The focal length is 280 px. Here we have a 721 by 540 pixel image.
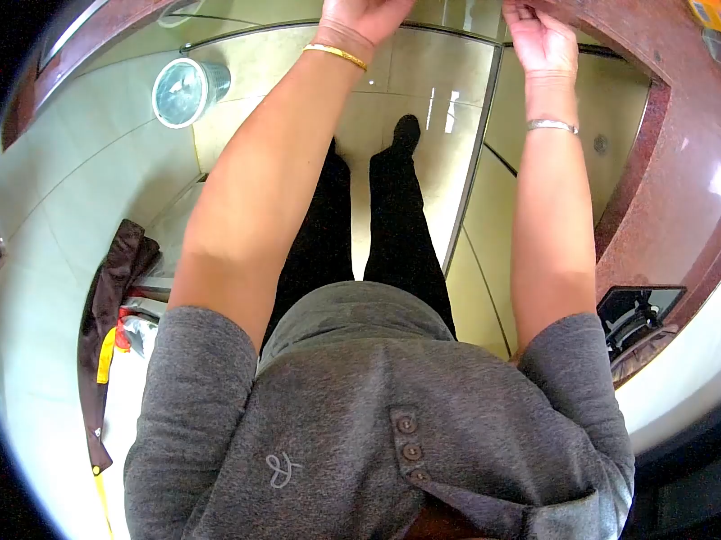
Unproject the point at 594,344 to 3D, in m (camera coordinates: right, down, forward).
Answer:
(0.183, 0.060, 0.157)

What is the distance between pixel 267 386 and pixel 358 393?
6.1cm

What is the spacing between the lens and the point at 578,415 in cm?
13.4

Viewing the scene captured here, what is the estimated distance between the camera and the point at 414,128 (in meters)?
0.895

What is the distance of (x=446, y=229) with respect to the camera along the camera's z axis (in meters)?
1.203

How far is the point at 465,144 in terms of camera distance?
961 millimetres

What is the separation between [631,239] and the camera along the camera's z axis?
0.879 feet

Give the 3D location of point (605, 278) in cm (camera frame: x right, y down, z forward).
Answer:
(40.0, 1.2, 32.7)

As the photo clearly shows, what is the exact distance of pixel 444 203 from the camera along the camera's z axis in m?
1.157

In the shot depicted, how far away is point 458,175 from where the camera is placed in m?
1.053

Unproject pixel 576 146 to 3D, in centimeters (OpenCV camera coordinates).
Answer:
(21.0, -12.7, 19.5)

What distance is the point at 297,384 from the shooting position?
17.2 cm

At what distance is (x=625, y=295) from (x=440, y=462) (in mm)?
635

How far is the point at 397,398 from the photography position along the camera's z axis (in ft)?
0.598
